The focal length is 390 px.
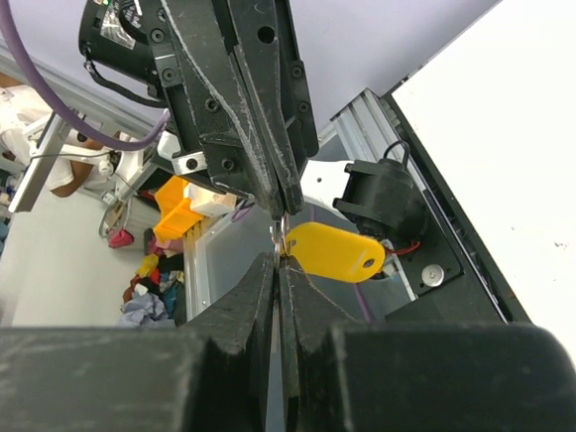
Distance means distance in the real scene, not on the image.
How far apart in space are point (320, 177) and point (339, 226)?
0.18 m

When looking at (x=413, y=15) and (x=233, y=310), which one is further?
(x=413, y=15)

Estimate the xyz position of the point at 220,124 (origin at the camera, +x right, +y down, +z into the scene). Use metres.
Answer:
(-0.033, -0.044, 0.189)

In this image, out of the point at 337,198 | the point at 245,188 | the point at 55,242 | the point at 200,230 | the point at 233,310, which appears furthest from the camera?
the point at 55,242

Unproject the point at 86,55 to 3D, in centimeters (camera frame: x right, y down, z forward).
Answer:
(-12.8, -10.2, 24.4)

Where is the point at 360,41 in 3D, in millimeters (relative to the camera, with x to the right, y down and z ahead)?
(119, -288, 639)

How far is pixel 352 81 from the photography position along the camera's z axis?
69.9cm

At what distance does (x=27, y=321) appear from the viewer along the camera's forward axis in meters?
2.00

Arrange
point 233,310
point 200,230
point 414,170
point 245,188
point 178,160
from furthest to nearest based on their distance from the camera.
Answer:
point 200,230
point 414,170
point 178,160
point 245,188
point 233,310

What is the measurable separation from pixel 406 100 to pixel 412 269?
291 mm

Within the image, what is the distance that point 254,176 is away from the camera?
15.3 centimetres

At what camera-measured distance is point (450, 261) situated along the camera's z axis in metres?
0.49

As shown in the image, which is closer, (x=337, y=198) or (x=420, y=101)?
(x=337, y=198)

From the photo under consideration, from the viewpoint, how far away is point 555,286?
1.360ft

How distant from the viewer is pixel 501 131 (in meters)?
0.52

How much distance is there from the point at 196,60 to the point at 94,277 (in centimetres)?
258.4

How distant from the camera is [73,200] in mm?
2649

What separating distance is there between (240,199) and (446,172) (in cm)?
47.4

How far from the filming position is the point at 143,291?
2342 mm

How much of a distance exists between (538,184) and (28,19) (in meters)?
0.69

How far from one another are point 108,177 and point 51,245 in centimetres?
135.1

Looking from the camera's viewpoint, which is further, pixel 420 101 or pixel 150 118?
pixel 150 118

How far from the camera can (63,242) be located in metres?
2.41
